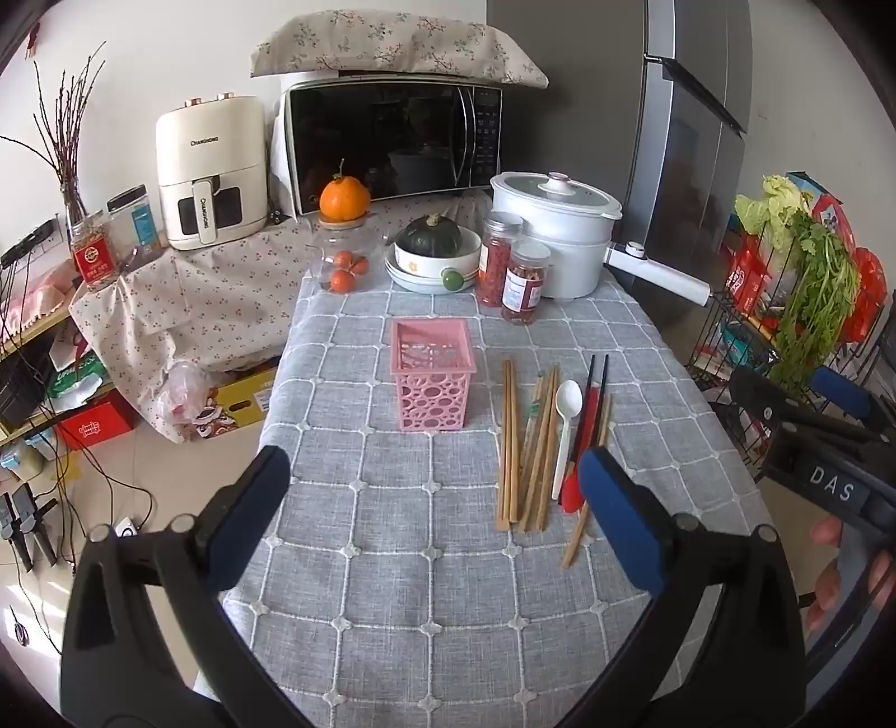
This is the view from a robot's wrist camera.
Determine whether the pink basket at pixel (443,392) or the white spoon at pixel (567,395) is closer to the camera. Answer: The pink basket.
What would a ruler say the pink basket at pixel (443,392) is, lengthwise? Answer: ~0.116 m.
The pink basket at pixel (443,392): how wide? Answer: ~0.071 m.
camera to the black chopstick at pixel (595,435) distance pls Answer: ~0.351 m.
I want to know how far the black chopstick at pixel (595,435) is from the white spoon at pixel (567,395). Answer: ~0.064 m.
